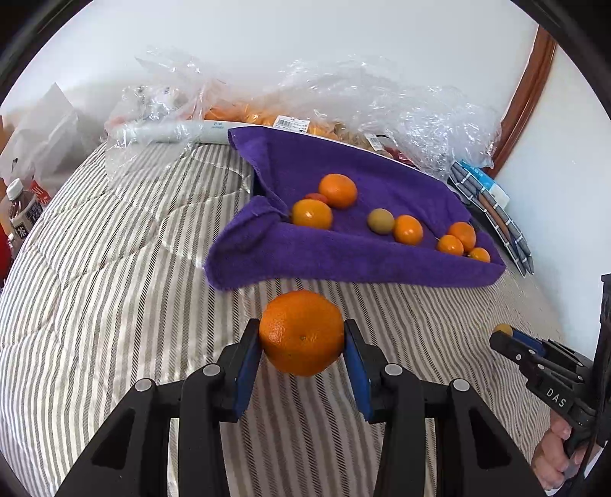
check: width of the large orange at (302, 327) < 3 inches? yes
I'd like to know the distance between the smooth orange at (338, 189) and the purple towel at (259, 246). about 4.7 inches
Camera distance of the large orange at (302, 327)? about 4.0 inches
